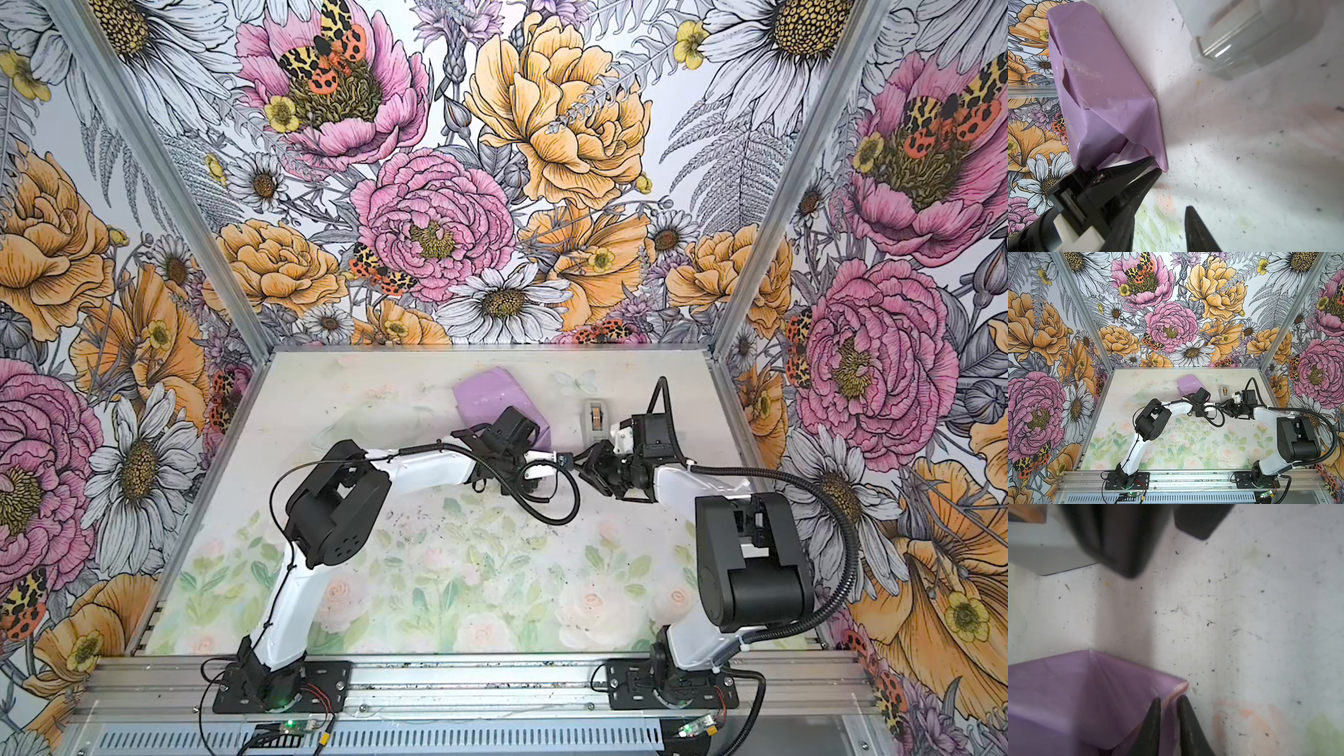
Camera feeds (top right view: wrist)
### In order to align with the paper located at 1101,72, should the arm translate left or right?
It's left for the paper located at 1101,72.

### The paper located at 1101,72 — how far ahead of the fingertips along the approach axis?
The paper located at 1101,72 is 101 mm ahead.

